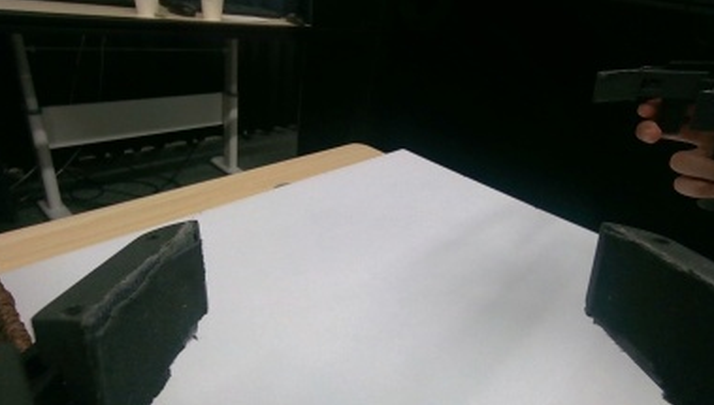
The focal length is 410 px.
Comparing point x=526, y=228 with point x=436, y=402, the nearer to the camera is point x=436, y=402.
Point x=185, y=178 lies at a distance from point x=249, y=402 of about 1860mm.
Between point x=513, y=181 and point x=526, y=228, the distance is 763mm.
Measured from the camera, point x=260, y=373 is 294mm away.
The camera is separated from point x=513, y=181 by 1255mm.
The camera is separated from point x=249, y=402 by 273mm.
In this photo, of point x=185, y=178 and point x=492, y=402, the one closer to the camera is point x=492, y=402.
